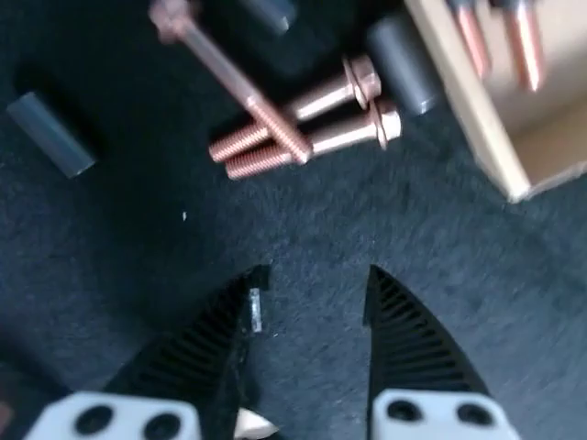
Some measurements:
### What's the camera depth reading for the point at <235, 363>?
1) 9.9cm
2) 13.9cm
1

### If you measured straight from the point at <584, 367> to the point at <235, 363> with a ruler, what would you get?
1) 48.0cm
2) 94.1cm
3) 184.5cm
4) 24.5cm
4

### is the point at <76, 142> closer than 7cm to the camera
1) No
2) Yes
1

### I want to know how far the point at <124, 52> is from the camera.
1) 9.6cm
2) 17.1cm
2

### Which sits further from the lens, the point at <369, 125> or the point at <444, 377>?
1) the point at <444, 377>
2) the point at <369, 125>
2

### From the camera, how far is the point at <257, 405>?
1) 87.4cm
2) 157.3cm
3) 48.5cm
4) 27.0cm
4

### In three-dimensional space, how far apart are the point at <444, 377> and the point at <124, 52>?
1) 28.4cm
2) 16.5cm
2

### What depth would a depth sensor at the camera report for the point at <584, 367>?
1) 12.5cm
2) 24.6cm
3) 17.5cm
2

